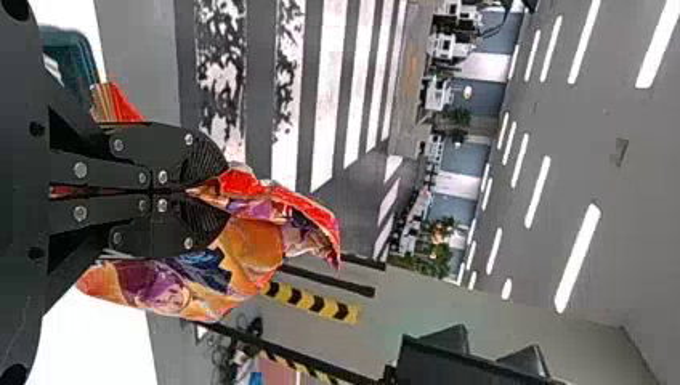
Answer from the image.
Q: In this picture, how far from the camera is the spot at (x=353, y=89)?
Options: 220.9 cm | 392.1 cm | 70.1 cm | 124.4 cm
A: 392.1 cm
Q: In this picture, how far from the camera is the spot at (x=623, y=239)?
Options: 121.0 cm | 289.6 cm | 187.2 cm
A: 289.6 cm
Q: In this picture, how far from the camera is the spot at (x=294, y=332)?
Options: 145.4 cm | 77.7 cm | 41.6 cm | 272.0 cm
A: 272.0 cm
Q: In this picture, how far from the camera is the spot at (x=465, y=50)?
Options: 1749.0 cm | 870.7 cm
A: 870.7 cm
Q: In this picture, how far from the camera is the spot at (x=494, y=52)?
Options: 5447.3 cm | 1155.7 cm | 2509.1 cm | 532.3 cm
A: 1155.7 cm
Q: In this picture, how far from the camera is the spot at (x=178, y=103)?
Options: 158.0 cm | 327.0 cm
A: 158.0 cm
